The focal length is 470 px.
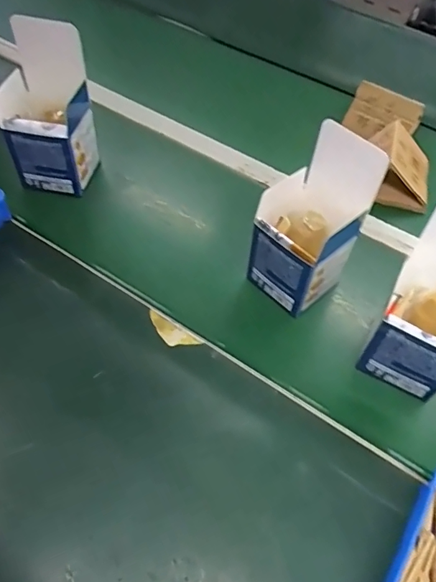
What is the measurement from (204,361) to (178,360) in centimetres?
2.7

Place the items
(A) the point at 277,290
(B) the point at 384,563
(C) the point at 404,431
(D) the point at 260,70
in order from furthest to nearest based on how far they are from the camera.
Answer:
(D) the point at 260,70
(A) the point at 277,290
(C) the point at 404,431
(B) the point at 384,563

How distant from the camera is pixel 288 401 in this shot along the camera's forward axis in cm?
46.1

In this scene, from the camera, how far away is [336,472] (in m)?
0.422

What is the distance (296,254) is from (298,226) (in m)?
0.041

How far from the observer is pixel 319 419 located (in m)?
0.450

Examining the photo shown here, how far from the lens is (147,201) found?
78.9 cm

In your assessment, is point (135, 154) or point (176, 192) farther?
point (176, 192)

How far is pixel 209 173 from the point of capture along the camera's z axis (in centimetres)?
78.3

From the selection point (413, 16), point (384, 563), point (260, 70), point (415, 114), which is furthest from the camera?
point (413, 16)

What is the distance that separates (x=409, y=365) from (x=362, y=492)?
0.417 feet

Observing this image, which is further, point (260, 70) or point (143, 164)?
point (260, 70)

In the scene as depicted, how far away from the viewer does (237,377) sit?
47.5 cm

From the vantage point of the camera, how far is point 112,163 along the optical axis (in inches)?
27.72

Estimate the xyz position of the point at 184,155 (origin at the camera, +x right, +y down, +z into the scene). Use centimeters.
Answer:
(-5.3, -21.4, 74.4)

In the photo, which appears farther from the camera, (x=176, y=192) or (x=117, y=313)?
(x=176, y=192)

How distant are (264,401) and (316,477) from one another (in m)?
0.084

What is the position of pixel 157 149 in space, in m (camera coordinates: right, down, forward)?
(-0.091, -0.213, 0.712)

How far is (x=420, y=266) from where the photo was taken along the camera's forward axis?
44.7 centimetres

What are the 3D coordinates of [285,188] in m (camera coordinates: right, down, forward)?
(0.071, -0.107, 0.489)

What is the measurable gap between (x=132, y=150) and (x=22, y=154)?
0.173 metres

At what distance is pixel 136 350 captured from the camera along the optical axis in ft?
1.618

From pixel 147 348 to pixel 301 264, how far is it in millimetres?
183
